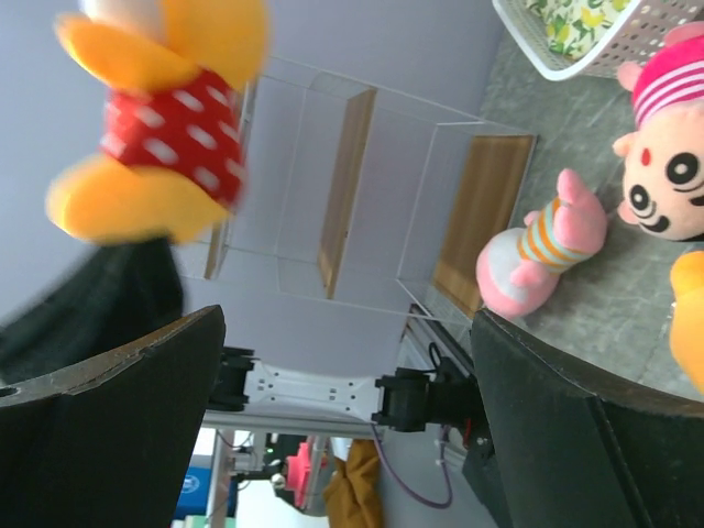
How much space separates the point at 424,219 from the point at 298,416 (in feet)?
1.600

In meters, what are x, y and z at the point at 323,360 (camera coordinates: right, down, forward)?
(-0.078, 0.212, 0.926)

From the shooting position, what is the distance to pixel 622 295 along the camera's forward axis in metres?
0.436

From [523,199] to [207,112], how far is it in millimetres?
518

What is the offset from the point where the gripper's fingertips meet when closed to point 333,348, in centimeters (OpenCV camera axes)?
(-5.1, 16.6, 77.4)

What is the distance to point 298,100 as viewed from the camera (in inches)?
28.73

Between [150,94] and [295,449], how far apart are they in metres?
1.571

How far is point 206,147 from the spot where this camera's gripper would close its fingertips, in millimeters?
120

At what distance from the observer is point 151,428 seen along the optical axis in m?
0.099

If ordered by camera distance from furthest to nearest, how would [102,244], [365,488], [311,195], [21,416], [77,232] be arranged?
[365,488] → [311,195] → [102,244] → [77,232] → [21,416]

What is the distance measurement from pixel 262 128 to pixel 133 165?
565mm

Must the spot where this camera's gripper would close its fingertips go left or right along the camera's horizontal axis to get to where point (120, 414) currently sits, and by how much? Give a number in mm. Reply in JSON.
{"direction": "left", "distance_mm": 43}

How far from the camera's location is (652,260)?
40.9cm

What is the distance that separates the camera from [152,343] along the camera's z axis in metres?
0.104

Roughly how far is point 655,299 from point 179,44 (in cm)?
43.3

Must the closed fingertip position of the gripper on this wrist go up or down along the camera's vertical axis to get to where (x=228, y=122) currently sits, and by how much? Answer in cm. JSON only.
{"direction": "up", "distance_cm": 9.0}

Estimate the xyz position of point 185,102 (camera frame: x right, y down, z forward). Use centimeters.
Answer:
(-8.5, -7.7, 20.9)

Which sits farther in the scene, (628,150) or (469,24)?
(469,24)

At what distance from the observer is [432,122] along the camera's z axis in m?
0.802

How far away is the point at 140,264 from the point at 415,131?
64.8 cm

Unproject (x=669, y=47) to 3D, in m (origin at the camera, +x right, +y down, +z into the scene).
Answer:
(0.255, -0.176, 0.352)

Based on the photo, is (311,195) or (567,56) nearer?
(567,56)

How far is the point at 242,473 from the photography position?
101.5 centimetres

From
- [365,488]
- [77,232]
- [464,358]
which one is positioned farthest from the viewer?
[365,488]

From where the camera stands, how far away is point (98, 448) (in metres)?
0.079

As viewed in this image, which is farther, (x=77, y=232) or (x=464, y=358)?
(x=464, y=358)

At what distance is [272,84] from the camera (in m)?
0.717
